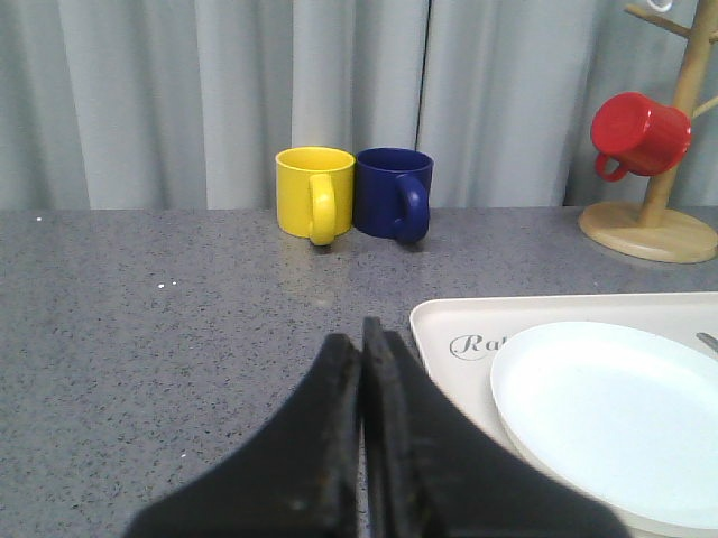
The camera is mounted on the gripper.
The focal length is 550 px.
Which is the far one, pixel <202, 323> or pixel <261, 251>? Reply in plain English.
I'd go with pixel <261, 251>.

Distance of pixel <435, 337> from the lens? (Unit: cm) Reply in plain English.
Looks like 45.1 centimeters.

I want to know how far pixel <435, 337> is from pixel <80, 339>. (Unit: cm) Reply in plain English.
Just about 28.2 centimeters.

